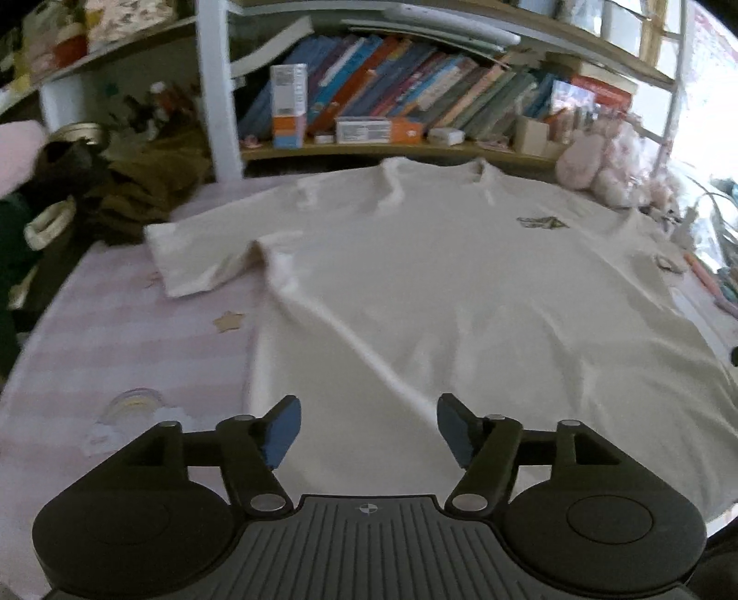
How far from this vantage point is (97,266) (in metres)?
0.33

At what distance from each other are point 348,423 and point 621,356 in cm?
24.3

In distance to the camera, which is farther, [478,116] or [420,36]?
[478,116]

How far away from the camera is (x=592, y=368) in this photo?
239 mm

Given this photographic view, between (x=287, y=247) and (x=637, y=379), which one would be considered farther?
(x=287, y=247)

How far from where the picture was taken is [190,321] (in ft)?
0.88

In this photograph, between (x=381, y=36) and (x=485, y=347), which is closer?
(x=485, y=347)

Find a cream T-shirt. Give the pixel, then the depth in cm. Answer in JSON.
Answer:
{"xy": [438, 295], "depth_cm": 29.7}

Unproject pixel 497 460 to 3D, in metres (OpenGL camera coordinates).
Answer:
(0.031, -0.034, -0.074)

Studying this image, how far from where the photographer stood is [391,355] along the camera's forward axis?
24.7 centimetres

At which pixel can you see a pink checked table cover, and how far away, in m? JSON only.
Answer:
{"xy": [116, 332], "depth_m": 0.254}

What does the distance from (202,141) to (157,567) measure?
57.1 centimetres

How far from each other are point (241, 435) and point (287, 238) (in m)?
0.30

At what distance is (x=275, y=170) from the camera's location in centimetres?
55.6

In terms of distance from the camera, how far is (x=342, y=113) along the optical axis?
0.53 m

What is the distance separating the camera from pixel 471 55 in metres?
0.47

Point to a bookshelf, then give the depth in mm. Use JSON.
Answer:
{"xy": [392, 106], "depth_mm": 527}

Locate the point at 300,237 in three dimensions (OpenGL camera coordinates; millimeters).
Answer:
(-75, 87, -359)

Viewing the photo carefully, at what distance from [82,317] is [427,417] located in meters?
0.35

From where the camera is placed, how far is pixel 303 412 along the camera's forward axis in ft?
0.69
